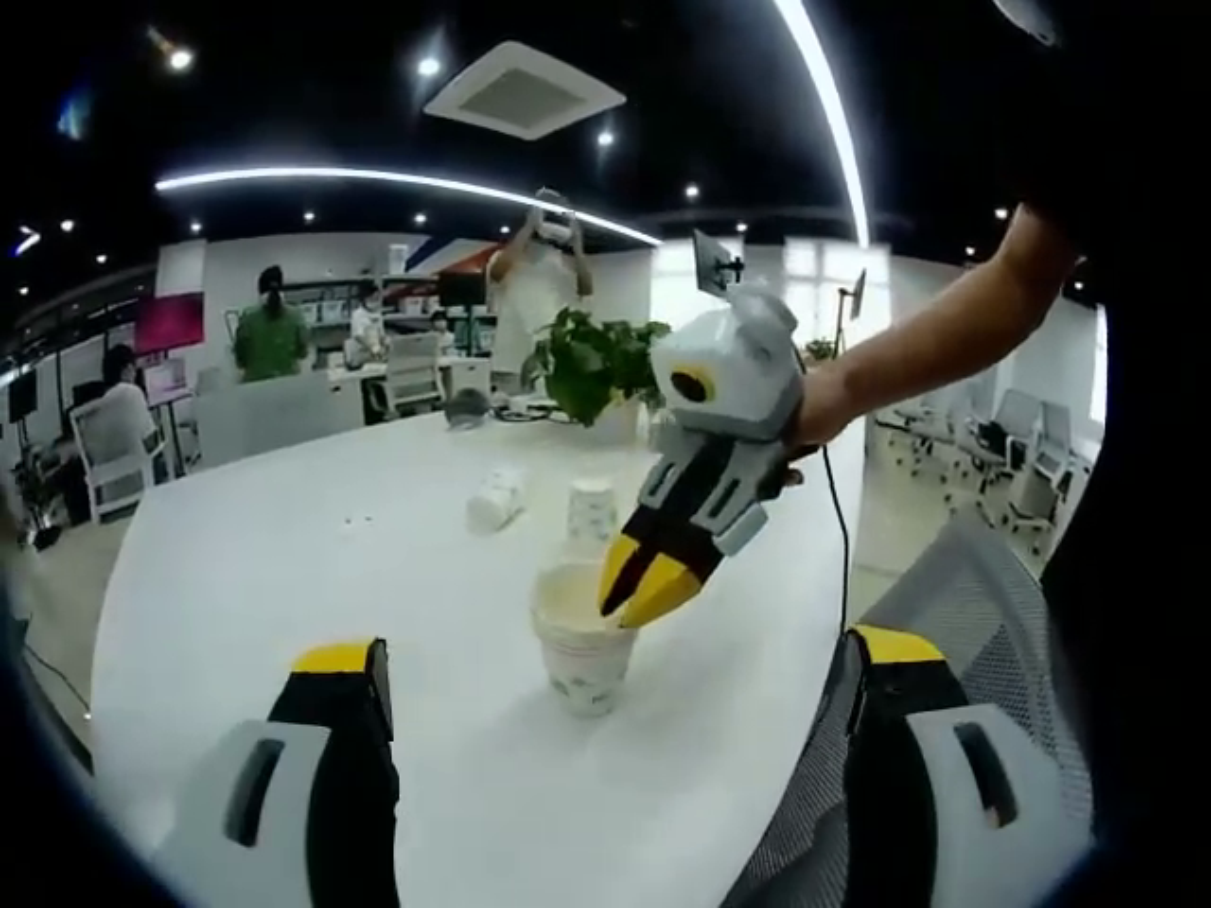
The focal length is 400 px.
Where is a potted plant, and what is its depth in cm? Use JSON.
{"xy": [602, 369], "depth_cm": 80.4}
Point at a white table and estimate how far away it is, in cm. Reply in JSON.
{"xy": [284, 568], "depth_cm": 36.2}
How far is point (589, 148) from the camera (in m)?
3.108
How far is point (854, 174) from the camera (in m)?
2.403
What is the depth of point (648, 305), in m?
5.746
